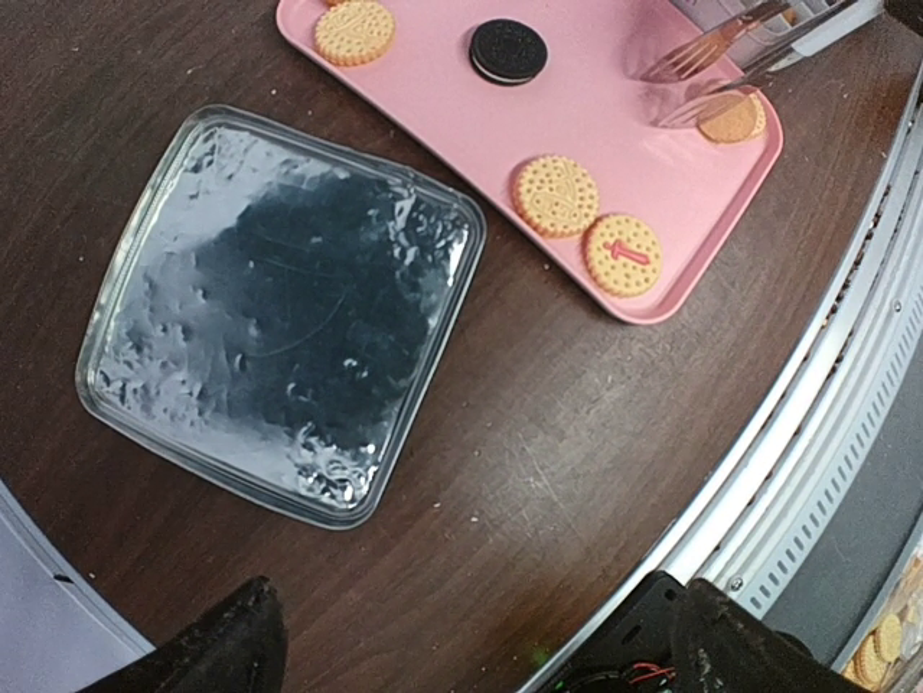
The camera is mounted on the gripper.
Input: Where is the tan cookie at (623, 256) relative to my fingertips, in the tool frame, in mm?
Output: 80 mm to the right, then 33 mm up, then 199 mm forward
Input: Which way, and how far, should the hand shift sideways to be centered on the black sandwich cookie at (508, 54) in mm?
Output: 16 mm to the right
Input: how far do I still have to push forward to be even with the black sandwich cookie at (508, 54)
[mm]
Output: 236 mm
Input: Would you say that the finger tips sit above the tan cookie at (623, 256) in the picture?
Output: no
